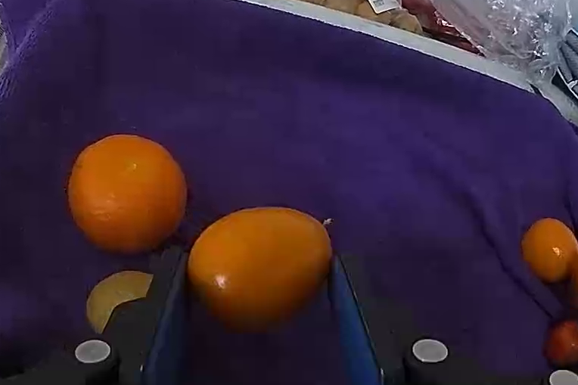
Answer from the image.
Prompt: What would you say the width of the smooth oval orange fruit at (260, 266) is?
Response: Best guess: 1.4 inches.

Prompt: ok so the purple towel at (306, 111) and the smooth oval orange fruit at (260, 266), which one is further away from the camera in this shot
Response: The purple towel is farther.

